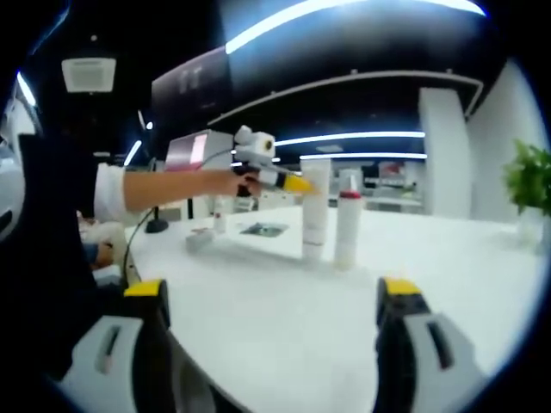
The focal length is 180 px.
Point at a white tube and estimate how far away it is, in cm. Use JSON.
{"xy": [316, 171], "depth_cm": 30.9}
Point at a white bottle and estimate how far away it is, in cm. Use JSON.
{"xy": [350, 202], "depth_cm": 26.9}
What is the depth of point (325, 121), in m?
4.141
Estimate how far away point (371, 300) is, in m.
0.178
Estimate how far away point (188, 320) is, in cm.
14.5
